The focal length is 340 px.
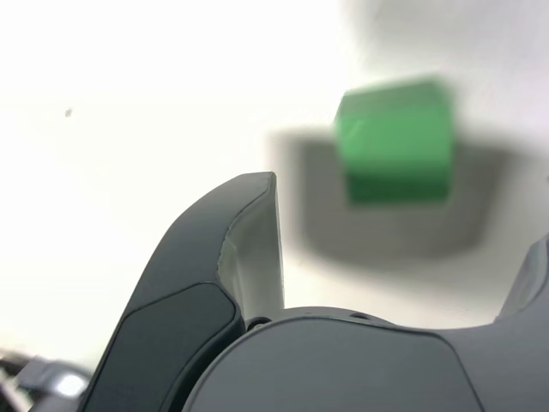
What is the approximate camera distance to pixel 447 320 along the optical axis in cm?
21.0

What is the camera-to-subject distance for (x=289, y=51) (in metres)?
0.148

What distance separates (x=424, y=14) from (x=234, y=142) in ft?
0.337

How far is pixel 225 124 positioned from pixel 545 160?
149 millimetres

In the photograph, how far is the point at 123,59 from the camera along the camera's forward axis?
17.1 centimetres

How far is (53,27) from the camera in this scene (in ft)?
0.562

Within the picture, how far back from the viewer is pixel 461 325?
0.690 ft

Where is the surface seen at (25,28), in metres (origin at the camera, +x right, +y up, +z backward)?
(-0.131, 0.094, -0.176)

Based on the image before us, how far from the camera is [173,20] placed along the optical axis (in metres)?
0.154

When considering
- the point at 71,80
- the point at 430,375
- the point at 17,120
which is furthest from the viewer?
the point at 17,120

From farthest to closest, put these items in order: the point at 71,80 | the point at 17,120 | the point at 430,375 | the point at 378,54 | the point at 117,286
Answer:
the point at 117,286 > the point at 17,120 > the point at 71,80 > the point at 378,54 > the point at 430,375

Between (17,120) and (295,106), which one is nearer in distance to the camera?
(295,106)

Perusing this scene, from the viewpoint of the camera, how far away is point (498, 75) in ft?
0.434

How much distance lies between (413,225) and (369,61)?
88 millimetres

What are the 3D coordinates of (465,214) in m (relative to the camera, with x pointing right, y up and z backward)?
(0.098, -0.004, -0.168)

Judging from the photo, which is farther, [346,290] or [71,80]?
[346,290]

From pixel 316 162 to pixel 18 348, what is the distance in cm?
44.9

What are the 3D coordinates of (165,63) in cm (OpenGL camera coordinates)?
(-5.3, 7.1, -16.6)

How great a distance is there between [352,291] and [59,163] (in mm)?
212

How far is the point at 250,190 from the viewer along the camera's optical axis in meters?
0.102

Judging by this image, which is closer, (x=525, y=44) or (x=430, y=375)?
(x=430, y=375)

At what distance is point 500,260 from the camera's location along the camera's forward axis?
0.582ft

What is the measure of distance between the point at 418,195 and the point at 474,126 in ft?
0.164
